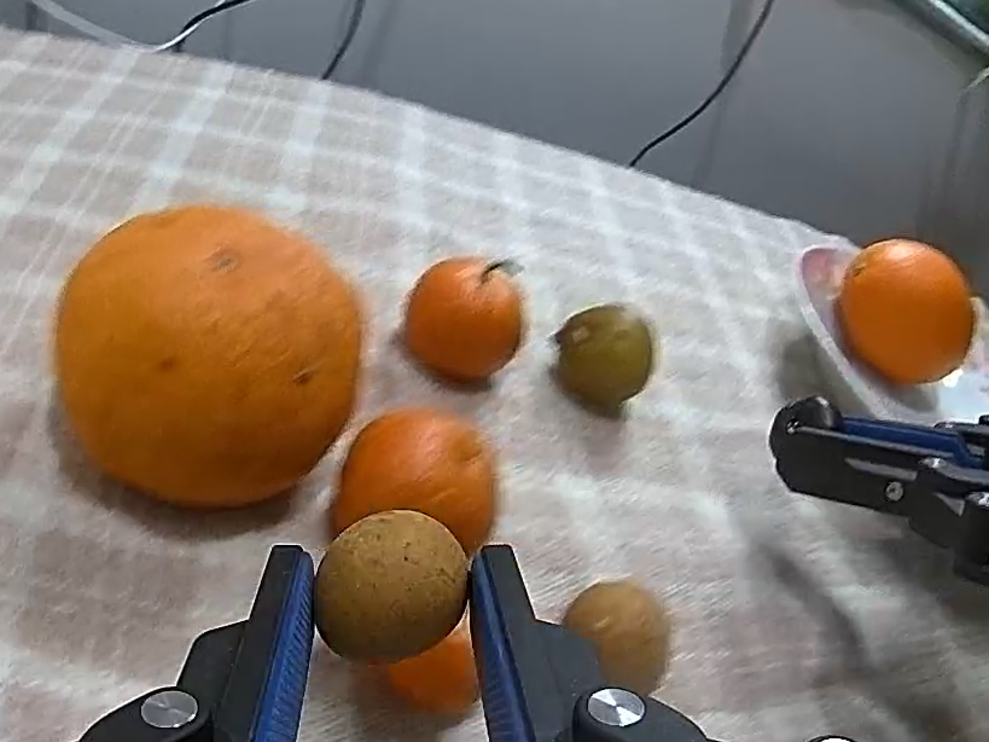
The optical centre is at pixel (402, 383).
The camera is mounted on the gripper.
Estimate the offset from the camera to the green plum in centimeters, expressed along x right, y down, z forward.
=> (6.5, -0.7, 22.3)
